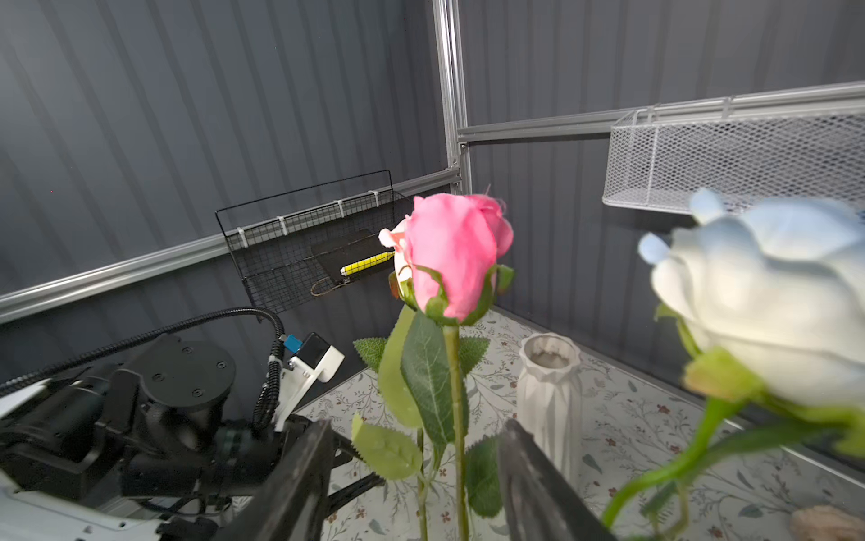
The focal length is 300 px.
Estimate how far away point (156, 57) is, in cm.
46.1
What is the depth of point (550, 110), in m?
0.62
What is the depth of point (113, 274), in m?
0.48
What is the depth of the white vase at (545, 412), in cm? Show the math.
True span ≈ 7.4 cm
Edge pixels: (517, 412), (580, 412)
Span in pixels = 580 - 517 = 63 px
Depth = focal length × true span / span in pixels = 300 × 7.4 / 63 = 35.2 cm
